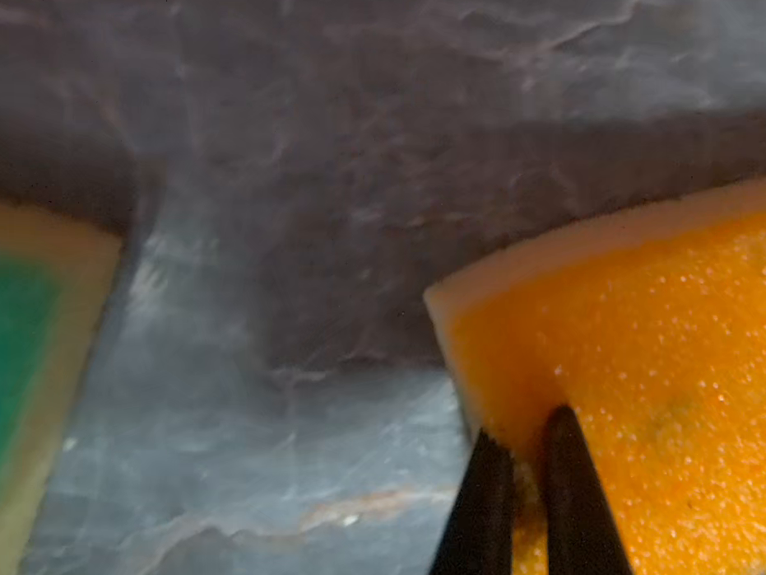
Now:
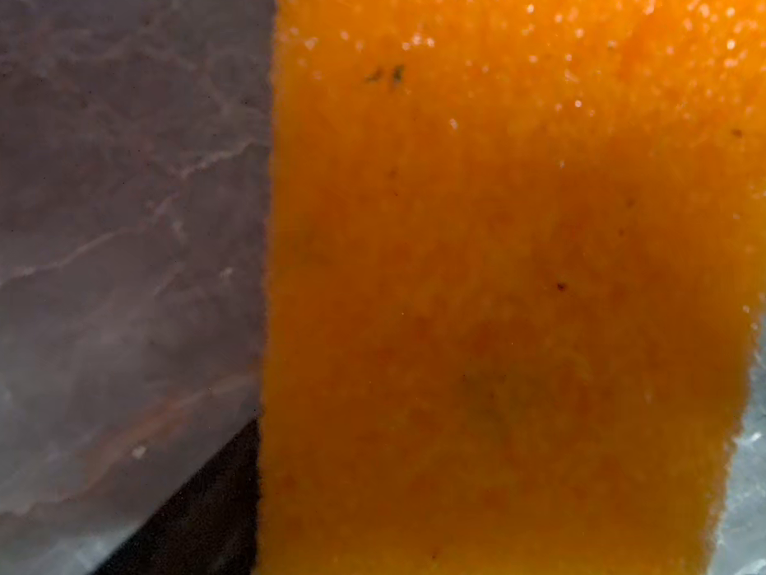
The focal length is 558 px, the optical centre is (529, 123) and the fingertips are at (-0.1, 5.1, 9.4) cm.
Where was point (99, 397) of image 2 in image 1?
[352, 466]
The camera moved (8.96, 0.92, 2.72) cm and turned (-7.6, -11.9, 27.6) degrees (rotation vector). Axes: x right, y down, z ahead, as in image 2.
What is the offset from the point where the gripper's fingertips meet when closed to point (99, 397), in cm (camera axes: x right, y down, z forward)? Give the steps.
Match in image 1: (352, 466)
Lens distortion: small
Corrected for the turn = (352, 466) rotated by (7.6, 11.9, -27.6) degrees = (622, 382)
Shift in x = 622 - 99 = 523 px
Pixels from centre = 622 - 529 = 93 px
Depth = (focal length * move right - pixels from centre * move ahead) / shift = (558 * 8.96 - 93 * 2.72) / 523 = (4999.68 - 252.96) / 523 = 4746.72 / 523 = 9.1 cm
Right of the camera ~ -7.0 cm
Down from the camera ~ 4.2 cm
From the fingertips = (right, down, depth) - fingertips = (-7.0, 4.2, 9.1) - (-0.1, 5.1, 9.4) = (-6.9, -0.9, -0.3) cm
If I closed now, would that point be between the fingertips? no
